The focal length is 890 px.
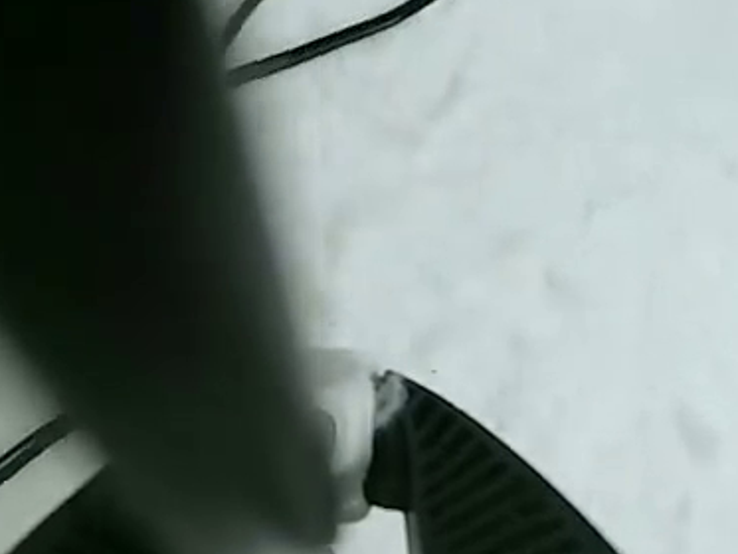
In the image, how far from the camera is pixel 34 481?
0.212 m

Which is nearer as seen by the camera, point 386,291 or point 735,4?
point 386,291

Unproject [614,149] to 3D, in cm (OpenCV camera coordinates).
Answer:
(7.3, -3.8, 26.6)

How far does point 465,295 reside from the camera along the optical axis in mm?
243

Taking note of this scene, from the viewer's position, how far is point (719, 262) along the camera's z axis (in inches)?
10.22

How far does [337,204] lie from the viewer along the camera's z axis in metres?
0.246

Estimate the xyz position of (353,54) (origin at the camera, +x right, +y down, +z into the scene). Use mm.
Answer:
(-5, -66, 262)

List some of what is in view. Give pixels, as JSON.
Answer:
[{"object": "white plug", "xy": [335, 418]}]

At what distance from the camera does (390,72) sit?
0.262m

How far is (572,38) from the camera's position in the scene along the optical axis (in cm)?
27.6

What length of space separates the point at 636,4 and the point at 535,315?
0.370 feet

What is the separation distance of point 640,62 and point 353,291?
12.0cm

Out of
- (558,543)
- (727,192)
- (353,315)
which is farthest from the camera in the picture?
(727,192)

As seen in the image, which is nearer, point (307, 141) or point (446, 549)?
point (446, 549)

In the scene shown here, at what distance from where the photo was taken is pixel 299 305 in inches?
9.27

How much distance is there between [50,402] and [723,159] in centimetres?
20.4

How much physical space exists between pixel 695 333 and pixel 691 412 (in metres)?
0.023

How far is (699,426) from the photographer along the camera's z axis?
0.242 m
